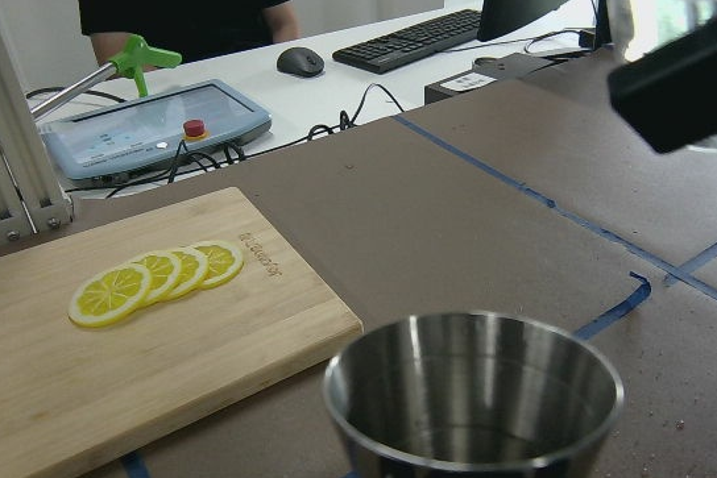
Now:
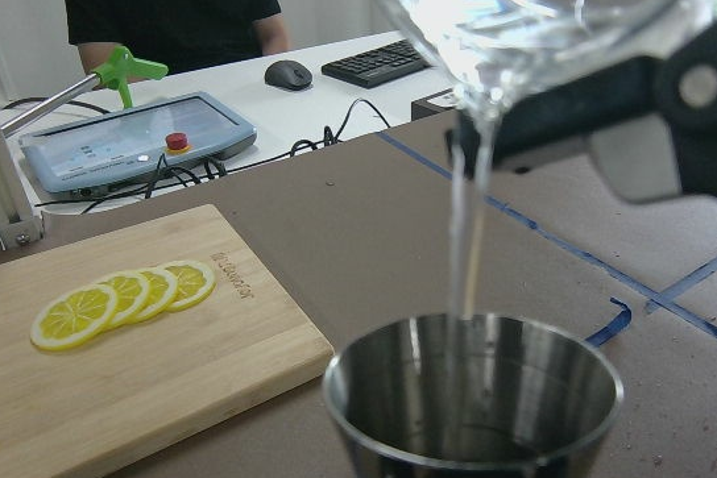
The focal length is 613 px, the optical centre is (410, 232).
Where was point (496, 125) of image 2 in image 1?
moved
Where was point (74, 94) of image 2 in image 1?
[91, 83]
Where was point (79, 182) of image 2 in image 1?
[101, 169]
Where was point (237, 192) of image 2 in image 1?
[259, 176]
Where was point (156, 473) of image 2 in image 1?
[196, 440]
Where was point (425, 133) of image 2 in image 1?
[440, 116]
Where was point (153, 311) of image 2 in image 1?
[186, 288]
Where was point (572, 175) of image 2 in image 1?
[589, 155]
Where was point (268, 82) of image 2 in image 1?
[280, 69]
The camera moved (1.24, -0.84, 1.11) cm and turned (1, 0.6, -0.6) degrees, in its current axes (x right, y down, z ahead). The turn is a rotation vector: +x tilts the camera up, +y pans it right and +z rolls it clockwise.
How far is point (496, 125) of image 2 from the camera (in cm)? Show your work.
Match in image 1: it moved, so can't triangulate
Depth ≈ 16.3 cm
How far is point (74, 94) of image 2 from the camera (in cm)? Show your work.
Match in image 1: (91, 83)
Lens distortion: small
Without the rotation = (91, 83) rotated by (-1, -0.6, 0.6) degrees = (86, 90)
Disparity in x = 86 - 74 = 12 px
Pixels from centre = 86 - 410 = -324 px
Depth = (focal length · move right - pixels from centre · move ahead) / disparity = (613 · 1.24 - (-324) · 1.11) / 12 = (760.12 - (-359.64)) / 12 = 1119.76 / 12 = 93.3 cm
